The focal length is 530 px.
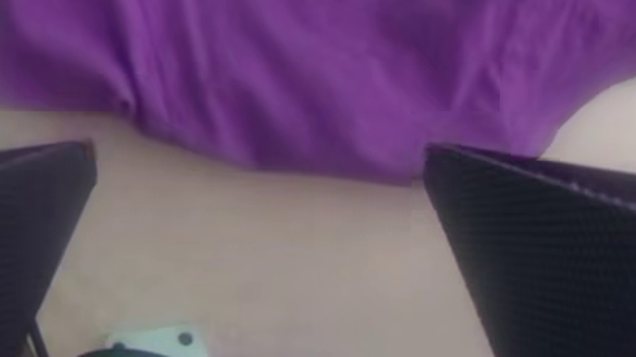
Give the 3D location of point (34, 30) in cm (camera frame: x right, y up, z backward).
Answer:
(-12.4, 5.9, -20.2)

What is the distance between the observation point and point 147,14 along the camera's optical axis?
213 millimetres

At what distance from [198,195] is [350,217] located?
7.7 centimetres

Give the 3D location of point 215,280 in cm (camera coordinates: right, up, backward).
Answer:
(-5.2, -5.6, -27.7)

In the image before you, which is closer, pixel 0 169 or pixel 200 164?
pixel 0 169

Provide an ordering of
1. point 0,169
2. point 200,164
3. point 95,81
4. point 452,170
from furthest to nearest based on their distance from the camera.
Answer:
1. point 200,164
2. point 95,81
3. point 452,170
4. point 0,169

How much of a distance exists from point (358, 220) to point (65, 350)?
18.7 centimetres

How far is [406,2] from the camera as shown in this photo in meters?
0.237

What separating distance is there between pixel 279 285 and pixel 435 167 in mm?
184

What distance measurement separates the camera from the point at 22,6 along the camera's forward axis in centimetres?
19.9

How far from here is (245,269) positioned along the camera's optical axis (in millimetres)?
276

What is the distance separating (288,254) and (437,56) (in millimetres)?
123

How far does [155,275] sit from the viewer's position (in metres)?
0.275

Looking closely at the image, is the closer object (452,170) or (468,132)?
(452,170)

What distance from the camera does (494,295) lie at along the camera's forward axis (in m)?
0.091

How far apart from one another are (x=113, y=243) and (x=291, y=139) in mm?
116

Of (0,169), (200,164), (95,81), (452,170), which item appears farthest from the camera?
(200,164)

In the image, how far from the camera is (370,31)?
0.238 metres

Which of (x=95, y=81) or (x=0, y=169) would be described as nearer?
(x=0, y=169)

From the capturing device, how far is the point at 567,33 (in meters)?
0.249

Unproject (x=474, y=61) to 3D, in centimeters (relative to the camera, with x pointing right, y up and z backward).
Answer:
(7.5, 5.3, -24.3)

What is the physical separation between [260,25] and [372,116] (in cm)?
6.5

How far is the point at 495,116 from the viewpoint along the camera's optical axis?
0.250 m
